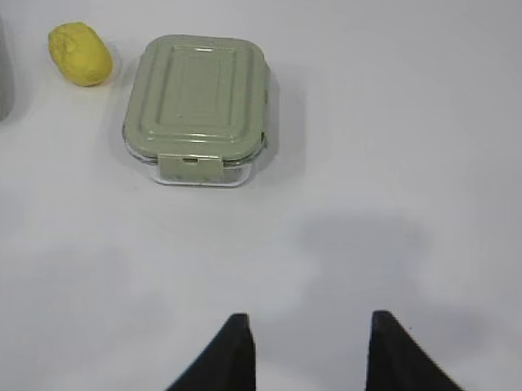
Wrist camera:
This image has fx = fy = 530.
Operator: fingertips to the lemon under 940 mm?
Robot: yep
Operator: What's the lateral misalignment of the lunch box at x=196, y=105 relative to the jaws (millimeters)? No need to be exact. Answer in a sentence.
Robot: The arm's lateral step to align the jaws with the lunch box is 80 mm left.
